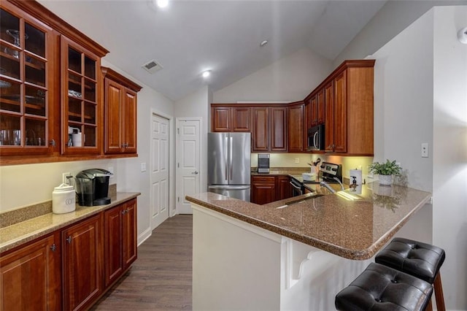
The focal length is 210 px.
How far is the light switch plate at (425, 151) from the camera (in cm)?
180.7
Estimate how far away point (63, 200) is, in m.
1.736
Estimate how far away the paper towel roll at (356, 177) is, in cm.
239.9
